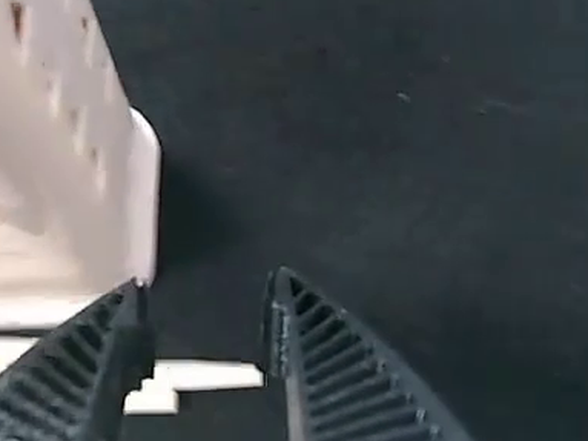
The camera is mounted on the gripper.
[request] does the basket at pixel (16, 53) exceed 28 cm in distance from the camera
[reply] Nope.
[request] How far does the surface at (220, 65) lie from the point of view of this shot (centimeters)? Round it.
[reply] 23 cm.
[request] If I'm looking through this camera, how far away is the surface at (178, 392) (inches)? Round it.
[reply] 7 in.
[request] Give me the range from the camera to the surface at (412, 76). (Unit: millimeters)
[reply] 222 mm.
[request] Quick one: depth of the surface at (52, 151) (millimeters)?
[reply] 138 mm.
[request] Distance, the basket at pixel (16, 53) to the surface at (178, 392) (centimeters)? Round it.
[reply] 10 cm.
